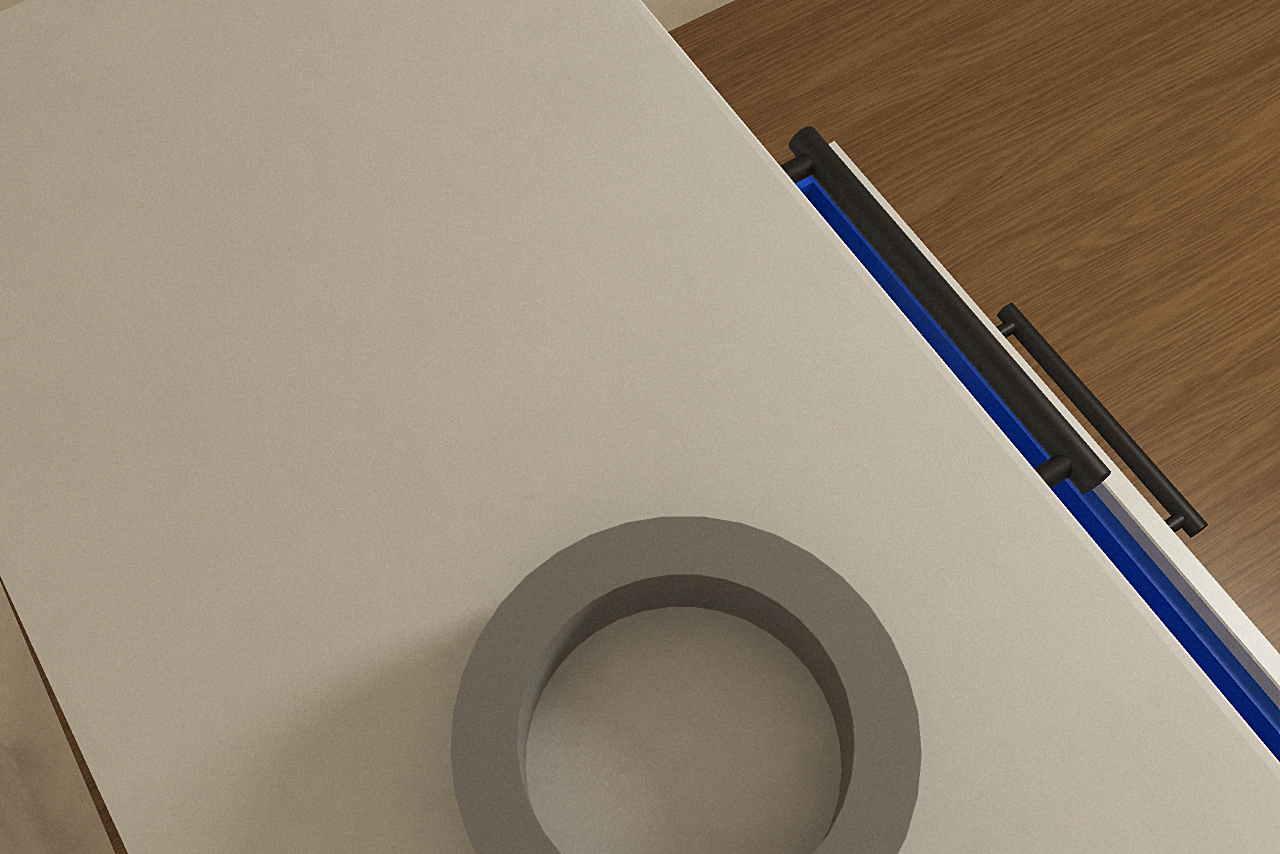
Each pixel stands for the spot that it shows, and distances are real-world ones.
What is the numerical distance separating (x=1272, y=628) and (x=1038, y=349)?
24.4 centimetres

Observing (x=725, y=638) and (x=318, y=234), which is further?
(x=318, y=234)

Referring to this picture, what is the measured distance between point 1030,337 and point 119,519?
0.521m

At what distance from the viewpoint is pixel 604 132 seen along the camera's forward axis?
417 millimetres

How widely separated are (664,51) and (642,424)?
0.129 metres

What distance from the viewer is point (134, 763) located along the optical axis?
0.335 m

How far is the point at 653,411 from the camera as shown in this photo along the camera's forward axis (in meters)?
0.376

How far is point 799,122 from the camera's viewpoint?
99.3 cm

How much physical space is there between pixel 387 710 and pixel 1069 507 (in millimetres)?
457

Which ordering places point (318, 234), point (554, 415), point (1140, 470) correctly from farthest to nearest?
point (1140, 470), point (318, 234), point (554, 415)

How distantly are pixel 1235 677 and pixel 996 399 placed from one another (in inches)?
6.84

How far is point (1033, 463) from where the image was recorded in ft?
2.333

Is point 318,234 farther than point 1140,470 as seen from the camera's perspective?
No

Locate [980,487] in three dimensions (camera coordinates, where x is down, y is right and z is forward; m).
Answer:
(0.016, 0.089, 0.365)

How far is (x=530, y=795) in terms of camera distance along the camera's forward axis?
13.04 inches

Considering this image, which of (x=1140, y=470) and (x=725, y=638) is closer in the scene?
(x=725, y=638)

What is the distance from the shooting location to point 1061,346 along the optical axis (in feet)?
2.990

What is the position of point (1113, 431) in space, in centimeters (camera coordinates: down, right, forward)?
(0.2, 24.6, 72.2)

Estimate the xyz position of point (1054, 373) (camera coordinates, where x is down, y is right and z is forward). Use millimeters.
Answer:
(-28, 220, 739)

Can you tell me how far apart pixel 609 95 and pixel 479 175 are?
0.158 feet

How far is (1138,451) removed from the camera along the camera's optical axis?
0.716 m

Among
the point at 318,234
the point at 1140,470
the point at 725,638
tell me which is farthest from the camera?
the point at 1140,470

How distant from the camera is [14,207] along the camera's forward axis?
0.406 metres
